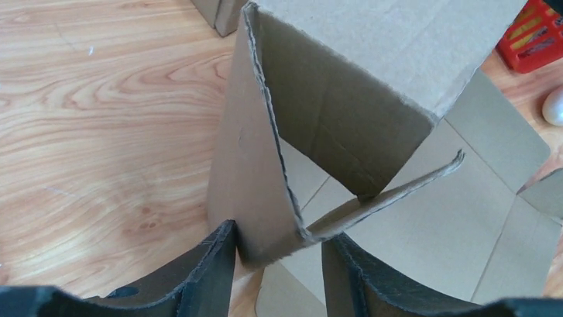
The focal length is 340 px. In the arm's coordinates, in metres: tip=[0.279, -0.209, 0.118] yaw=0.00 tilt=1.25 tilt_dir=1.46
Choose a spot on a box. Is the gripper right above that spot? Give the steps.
Box: pixel (467, 236)
Where the gripper would land: (229, 259)
Offset right in the picture ≈ 0.241 m
Offset up in the picture ≈ 0.036 m
Picture right, in the arm's axes = (cos(yaw), sin(yaw)) = (cos(0.00), sin(0.00)) = (1.000, 0.000)
Picture up, in the arm's axes = (-sin(yaw), cos(yaw)) = (0.000, 1.000)
Move = offset right · picture right + offset up · picture up = 0.241 · (1.000, 0.000) + 0.036 · (0.000, 1.000) = (0.241, 0.036) m
Goal = tip + move = (0.279, -0.209) + (0.241, 0.036) = (0.520, -0.173) m
Distance to move = √(0.241² + 0.036²) = 0.244 m
Lined up (within 0.02 m)? 0.244 ≥ 0.02, so no
